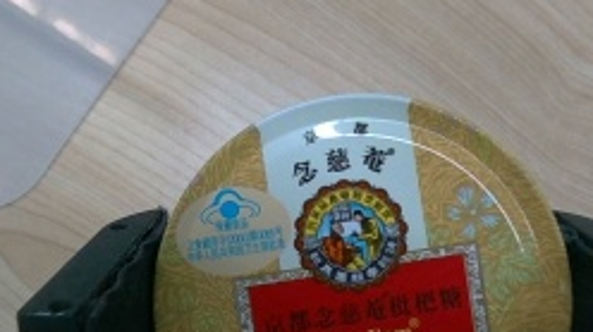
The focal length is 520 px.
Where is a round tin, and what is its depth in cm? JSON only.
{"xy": [362, 314], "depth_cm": 7.7}
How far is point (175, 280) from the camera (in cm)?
7.8
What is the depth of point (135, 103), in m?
0.204
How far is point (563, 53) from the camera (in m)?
0.219
